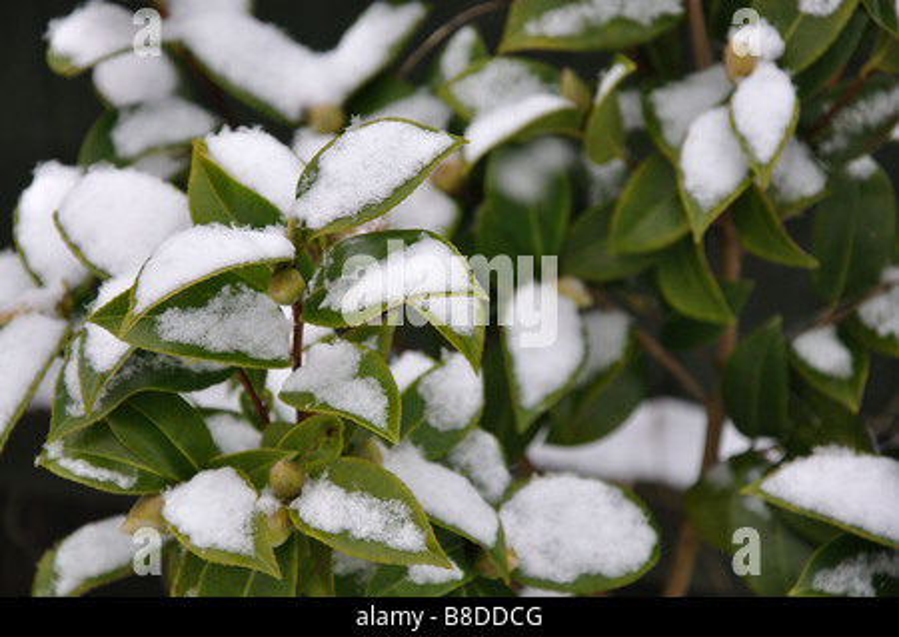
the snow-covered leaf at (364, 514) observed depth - 55.0 cm.
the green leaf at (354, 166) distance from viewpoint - 53.2 cm.
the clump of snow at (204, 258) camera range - 49.8 cm.
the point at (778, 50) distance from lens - 64.3 cm.
